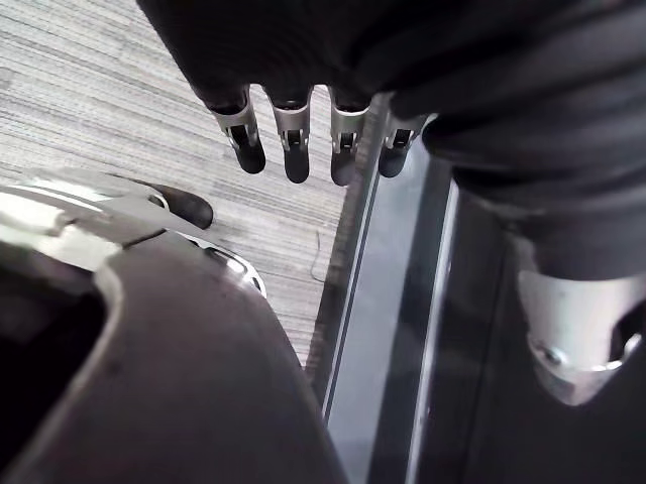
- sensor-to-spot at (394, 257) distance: 54.1 centimeters
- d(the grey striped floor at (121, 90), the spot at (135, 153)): 10.5 centimeters
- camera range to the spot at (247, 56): 7.2 centimeters
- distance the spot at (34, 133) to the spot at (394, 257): 60.2 centimeters
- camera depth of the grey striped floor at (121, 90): 50.9 centimeters
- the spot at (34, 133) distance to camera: 46.8 centimeters
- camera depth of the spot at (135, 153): 51.7 centimeters
